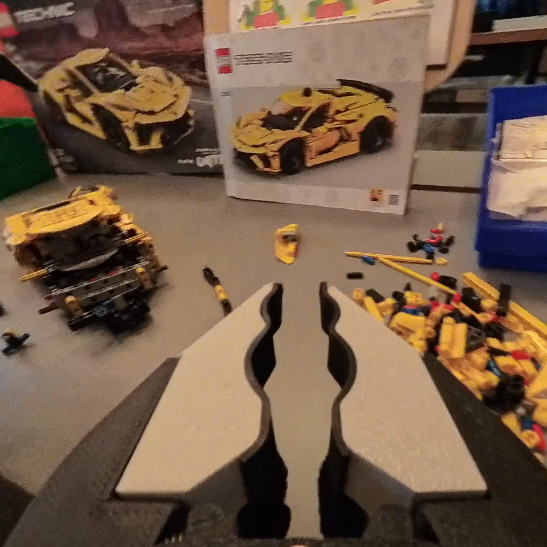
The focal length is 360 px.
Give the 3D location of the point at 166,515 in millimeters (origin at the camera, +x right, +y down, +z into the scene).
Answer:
(-18, 41, 56)

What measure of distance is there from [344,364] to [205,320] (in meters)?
0.240

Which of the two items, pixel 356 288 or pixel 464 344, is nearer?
pixel 464 344

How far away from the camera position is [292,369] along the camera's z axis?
25.5 cm

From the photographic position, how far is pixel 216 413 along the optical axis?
7.6cm

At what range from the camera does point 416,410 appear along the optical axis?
72 millimetres

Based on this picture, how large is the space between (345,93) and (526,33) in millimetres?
1310

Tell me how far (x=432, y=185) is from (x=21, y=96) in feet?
3.162

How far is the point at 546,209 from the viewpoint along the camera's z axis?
0.293 m

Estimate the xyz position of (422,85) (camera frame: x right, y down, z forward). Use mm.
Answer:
(164, -198, 406)

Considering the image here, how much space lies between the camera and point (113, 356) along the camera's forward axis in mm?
299

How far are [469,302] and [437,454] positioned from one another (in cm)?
24.5

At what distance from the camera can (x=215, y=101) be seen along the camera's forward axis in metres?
0.524

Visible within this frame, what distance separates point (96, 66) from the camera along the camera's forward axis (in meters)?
0.651

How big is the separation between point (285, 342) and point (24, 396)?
0.661ft

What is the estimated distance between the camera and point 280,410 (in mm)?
226

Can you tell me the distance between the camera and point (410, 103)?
41.5 cm

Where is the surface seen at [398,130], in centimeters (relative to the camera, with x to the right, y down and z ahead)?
(14.8, -16.0, 42.8)

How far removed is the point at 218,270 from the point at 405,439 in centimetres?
33.9
